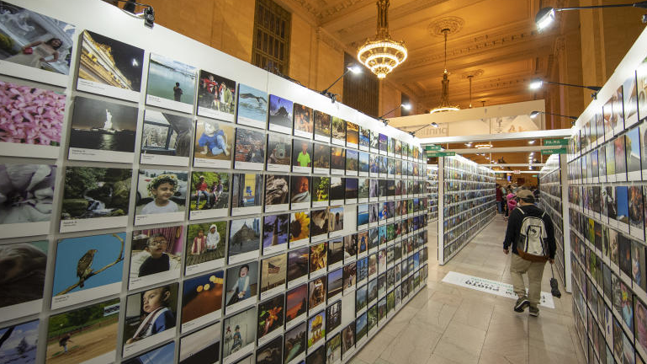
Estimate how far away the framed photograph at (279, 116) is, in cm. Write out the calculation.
Opposite edges: (281, 97), (280, 132)
Real span ≈ 28.9 cm
Span in the image = √((281 − 280)² + (132 − 97)²) = 35 px
Focal length ≈ 280 px
Depth = focal length × real span / span in the image = 280 × 28.9 / 35 = 231.2 cm
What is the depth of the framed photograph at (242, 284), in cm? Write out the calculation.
Opposite edges: (257, 262), (226, 306)
Real span ≈ 38.9 cm
Span in the image = √((257 − 226)² + (306 − 262)²) = 54 px
Depth = focal length × real span / span in the image = 280 × 38.9 / 54 = 201.7 cm
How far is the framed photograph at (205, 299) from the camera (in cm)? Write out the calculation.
Opposite edges: (223, 271), (182, 329)
Real span ≈ 44.9 cm
Span in the image = √((223 − 182)² + (329 − 271)²) = 71 px
Depth = focal length × real span / span in the image = 280 × 44.9 / 71 = 177.1 cm
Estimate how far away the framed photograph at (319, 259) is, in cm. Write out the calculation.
Opposite edges: (318, 243), (317, 271)
Real span ≈ 26.7 cm
Span in the image = √((318 − 317)² + (271 − 243)²) = 28 px
Depth = focal length × real span / span in the image = 280 × 26.7 / 28 = 267.0 cm
